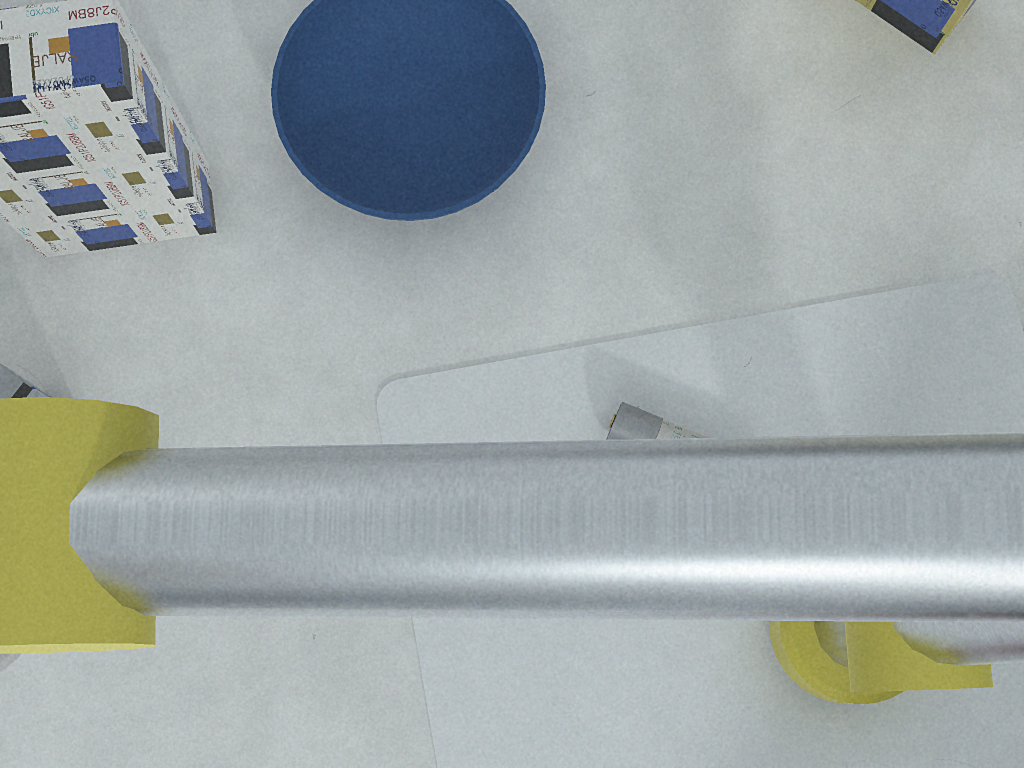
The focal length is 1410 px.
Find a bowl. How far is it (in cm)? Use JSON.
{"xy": [408, 102], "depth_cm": 73.3}
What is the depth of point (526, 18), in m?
0.748
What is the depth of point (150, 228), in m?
0.700
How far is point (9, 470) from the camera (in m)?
0.338
